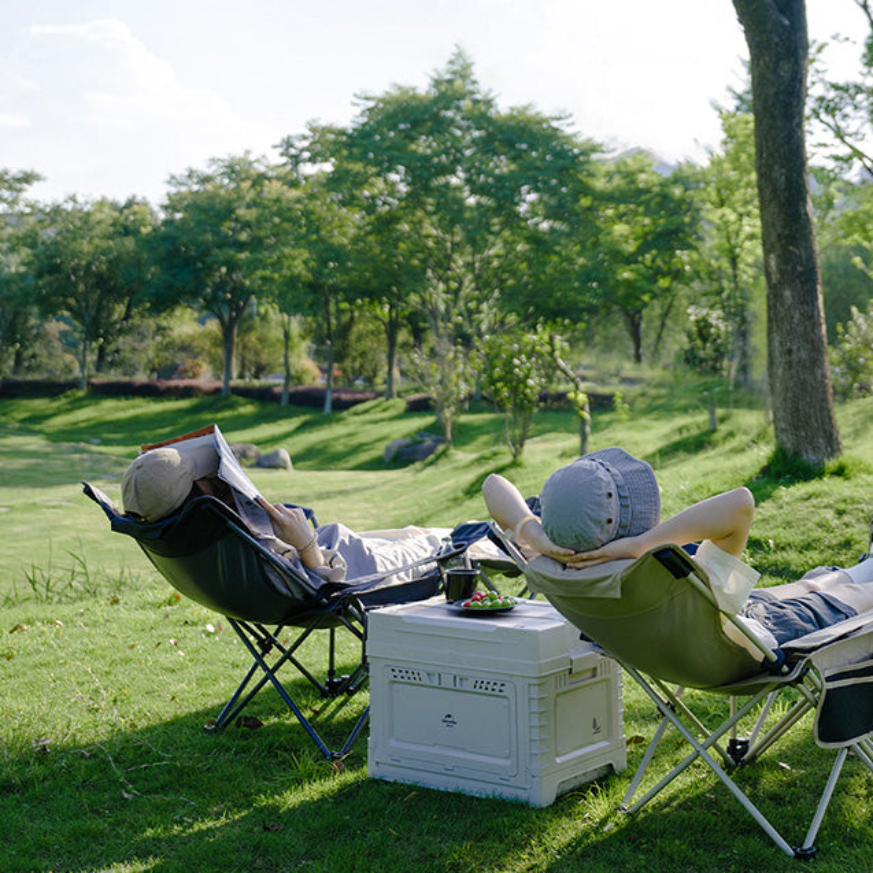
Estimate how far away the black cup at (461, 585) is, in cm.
369.7
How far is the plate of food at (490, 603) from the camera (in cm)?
350.6
